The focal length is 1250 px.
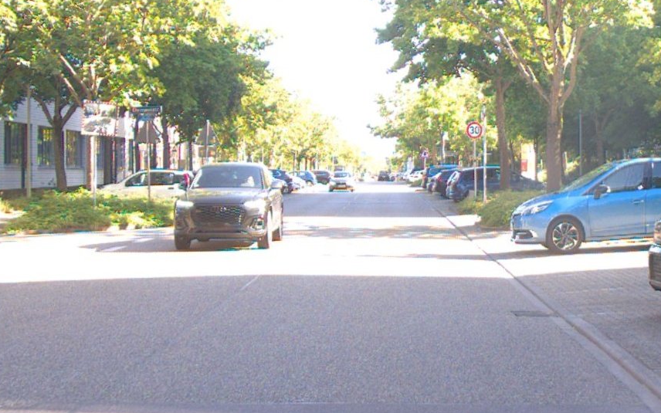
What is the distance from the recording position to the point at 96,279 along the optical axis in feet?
61.1

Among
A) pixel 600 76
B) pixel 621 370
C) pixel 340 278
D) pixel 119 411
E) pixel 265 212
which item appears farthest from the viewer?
pixel 600 76

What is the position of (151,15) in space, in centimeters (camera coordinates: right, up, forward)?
(-520, 533, 3668)

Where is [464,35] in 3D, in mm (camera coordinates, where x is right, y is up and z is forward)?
(4295, 5205, 39582)

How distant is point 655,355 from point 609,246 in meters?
14.2

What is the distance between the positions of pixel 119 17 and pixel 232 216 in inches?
422

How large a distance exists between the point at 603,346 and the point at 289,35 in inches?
1202

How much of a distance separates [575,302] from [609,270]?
4113mm

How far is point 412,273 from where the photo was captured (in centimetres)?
1933

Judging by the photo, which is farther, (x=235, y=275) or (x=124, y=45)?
(x=124, y=45)

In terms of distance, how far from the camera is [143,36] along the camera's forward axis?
3705 cm

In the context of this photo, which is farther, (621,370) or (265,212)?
(265,212)

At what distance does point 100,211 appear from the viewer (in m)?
36.0

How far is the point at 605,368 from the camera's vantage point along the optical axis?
9.88 metres

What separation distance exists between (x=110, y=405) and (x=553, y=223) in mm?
15532

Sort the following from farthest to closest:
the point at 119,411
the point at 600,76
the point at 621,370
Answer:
the point at 600,76, the point at 621,370, the point at 119,411

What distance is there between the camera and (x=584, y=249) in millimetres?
23499

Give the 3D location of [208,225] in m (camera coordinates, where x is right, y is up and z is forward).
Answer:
(-2.33, -0.34, 24.27)

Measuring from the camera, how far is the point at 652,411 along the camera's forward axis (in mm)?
8171

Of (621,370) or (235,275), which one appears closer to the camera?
(621,370)

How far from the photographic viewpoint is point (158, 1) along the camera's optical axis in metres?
33.9

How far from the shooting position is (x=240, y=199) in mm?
24706

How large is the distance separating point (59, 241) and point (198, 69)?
18673mm
